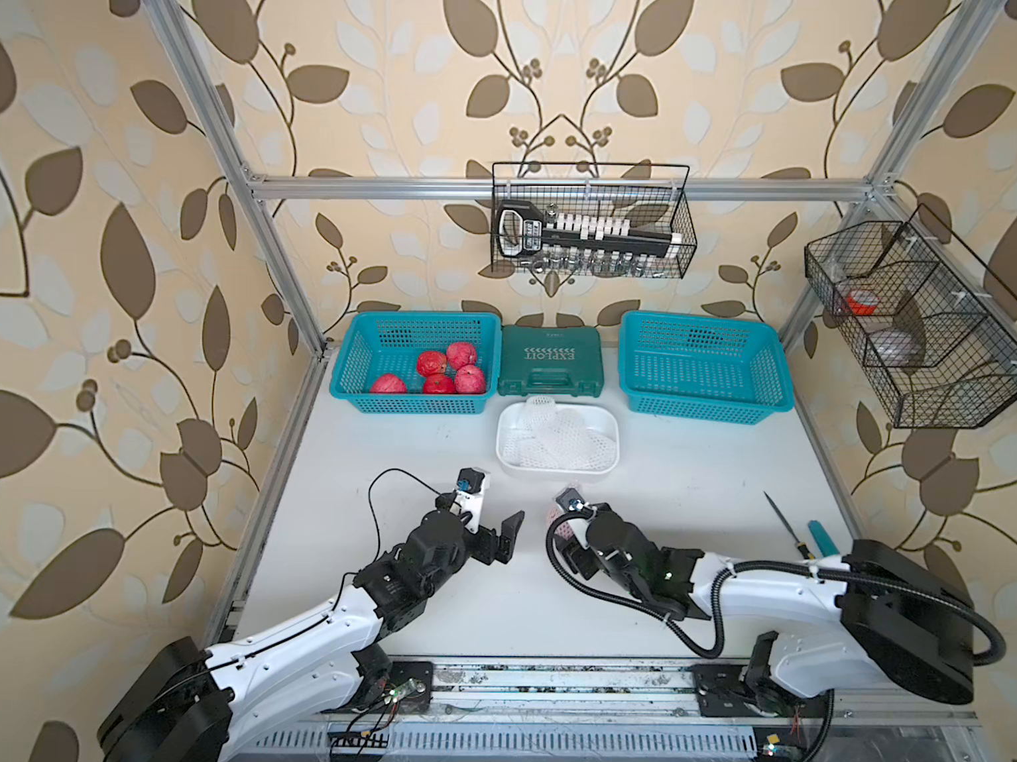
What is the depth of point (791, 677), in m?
0.61
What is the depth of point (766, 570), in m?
0.54
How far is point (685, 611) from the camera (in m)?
0.61
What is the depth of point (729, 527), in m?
0.91
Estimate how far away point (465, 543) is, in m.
0.71
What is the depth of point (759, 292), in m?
1.14
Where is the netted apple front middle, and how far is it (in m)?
(430, 363), 1.117 m
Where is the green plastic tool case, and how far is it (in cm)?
(534, 360), 113.4 cm
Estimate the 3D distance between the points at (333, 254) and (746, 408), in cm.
94.0
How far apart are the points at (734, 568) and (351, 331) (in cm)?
92.1
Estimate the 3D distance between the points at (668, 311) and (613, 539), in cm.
72.0
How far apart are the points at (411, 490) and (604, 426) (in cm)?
47.4
